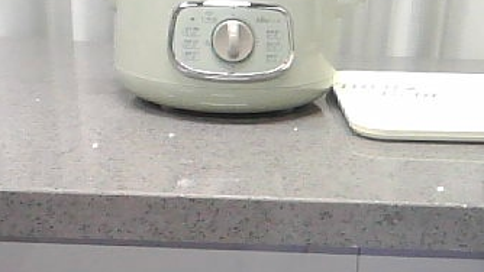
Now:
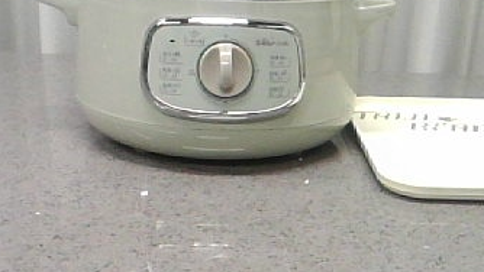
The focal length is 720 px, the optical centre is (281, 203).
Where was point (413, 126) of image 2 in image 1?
[384, 93]
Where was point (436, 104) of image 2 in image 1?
[404, 77]
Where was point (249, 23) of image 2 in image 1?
[251, 5]
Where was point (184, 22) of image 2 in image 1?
[201, 4]
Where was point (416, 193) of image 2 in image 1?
[379, 134]
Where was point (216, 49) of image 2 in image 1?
[226, 25]
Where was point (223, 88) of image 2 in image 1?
[231, 55]
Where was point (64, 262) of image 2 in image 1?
[119, 173]
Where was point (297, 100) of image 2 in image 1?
[288, 65]
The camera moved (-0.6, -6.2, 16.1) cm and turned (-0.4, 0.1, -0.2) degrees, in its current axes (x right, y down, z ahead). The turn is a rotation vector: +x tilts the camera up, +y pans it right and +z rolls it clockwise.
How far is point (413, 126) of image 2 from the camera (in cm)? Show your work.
In image 1: (384, 93)
Lens distortion: small
Without the rotation = (384, 93) rotated by (0.4, -0.1, 0.2) degrees = (383, 88)
Disparity in y = 88 - 126 = -38 px
Pixels from centre = 88 - 203 = -115 px
Depth = (focal length · move down - pixels from centre · move ahead) / disparity = (720 · (-6.2) - (-115) · 16.1) / (-38) = (-4464 - (-1851.5)) / (-38) = -2612.5 / (-38) = 68.8 cm
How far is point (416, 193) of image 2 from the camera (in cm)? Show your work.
In image 1: (379, 134)
Lens distortion: small
Without the rotation = (379, 134) rotated by (0.4, -0.1, 0.2) degrees = (378, 129)
Disparity in y = 129 - 193 = -64 px
Pixels from centre = 129 - 203 = -74 px
Depth = (focal length · move down - pixels from centre · move ahead) / disparity = (720 · (-6.2) - (-74) · 16.1) / (-64) = (-4464 - (-1191.4)) / (-64) = -3272.6 / (-64) = 51.1 cm
